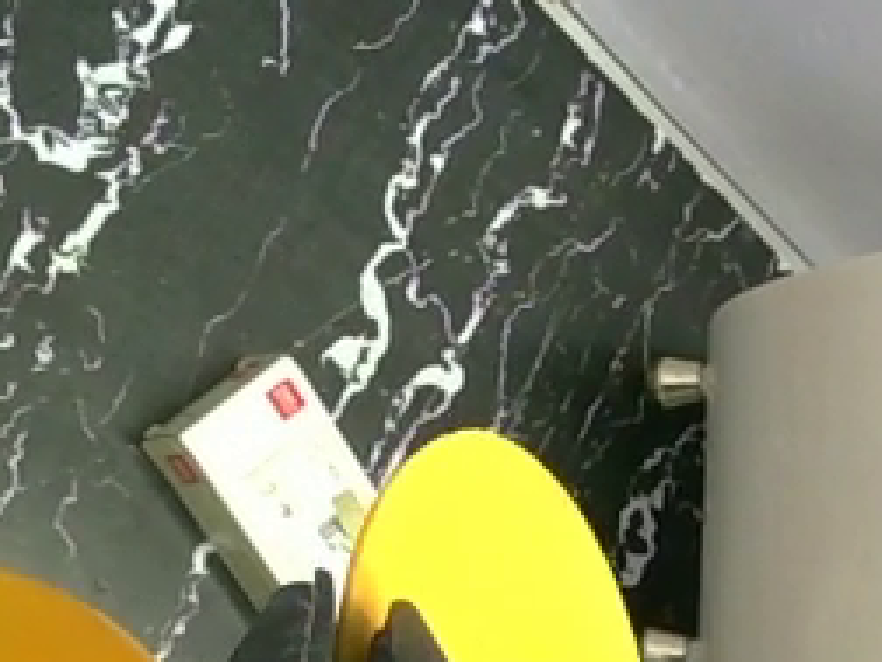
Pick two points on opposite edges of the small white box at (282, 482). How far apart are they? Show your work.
Physical size ≈ 6.1 cm
Opposite edges: (208, 534), (346, 438)
Size in the image = √((346 - 208)² + (534 - 438)²) = 168 px
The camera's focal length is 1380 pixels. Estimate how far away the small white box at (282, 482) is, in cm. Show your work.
Depth = focal length · physical size / size in the image = 1380 · 6.1 / 168 = 50.1 cm
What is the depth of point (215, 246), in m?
0.524
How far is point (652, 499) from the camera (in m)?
0.638
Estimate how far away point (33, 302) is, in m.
0.483
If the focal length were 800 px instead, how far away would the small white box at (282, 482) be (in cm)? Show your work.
Depth = focal length · physical size / size in the image = 800 · 6.1 / 168 = 29.0 cm
